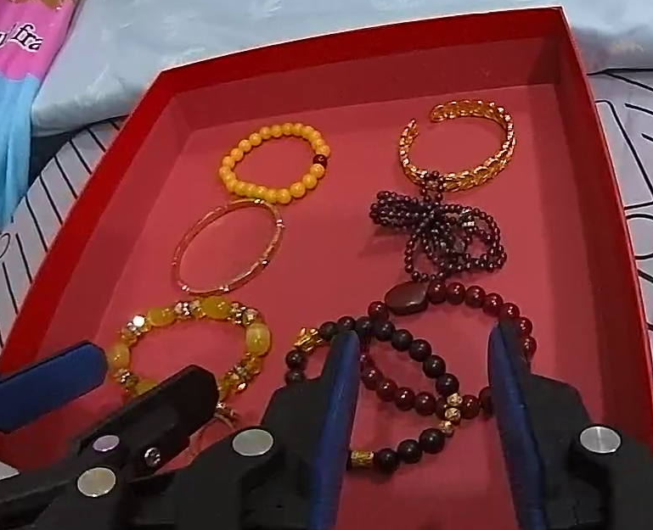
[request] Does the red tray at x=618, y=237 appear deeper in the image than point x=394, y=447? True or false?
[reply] False.
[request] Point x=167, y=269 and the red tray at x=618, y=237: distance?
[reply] 8.3 inches or so.
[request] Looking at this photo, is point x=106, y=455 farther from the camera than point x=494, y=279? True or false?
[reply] False.
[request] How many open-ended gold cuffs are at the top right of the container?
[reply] There is one open-ended gold cuff.
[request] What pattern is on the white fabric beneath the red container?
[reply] Black lines
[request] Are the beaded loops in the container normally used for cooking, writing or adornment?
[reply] Adornment
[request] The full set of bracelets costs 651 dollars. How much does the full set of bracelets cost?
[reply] 651 dollars
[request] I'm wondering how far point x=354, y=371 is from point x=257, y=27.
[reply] 11.2 inches or so.
